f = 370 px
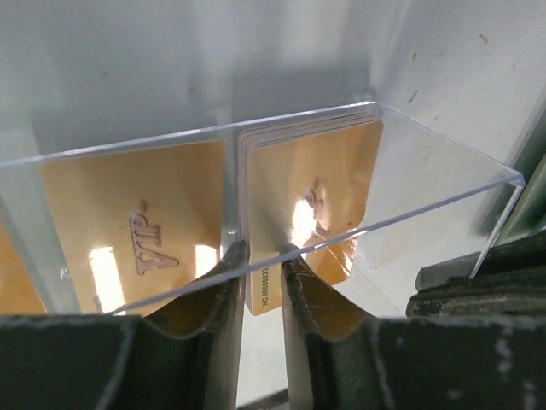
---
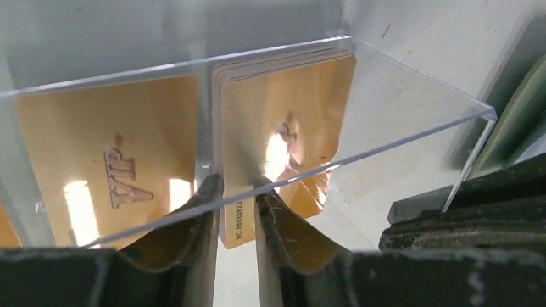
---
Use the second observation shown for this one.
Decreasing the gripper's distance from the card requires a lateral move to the left.
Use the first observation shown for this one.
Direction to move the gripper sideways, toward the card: left.
